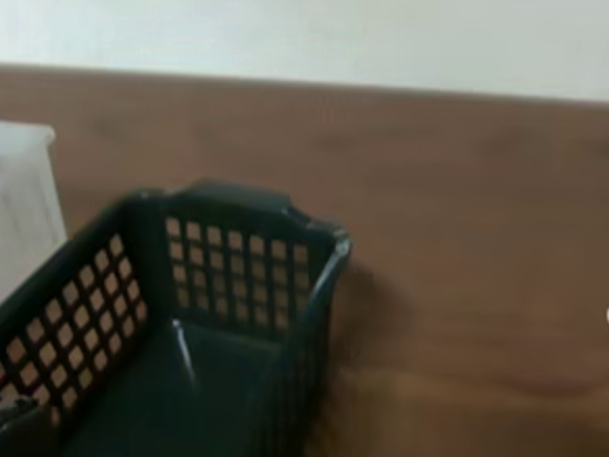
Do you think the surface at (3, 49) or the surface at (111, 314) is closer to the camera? the surface at (111, 314)
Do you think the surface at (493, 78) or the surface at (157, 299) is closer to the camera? the surface at (157, 299)
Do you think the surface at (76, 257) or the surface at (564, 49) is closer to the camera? the surface at (76, 257)
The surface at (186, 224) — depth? 350 millimeters
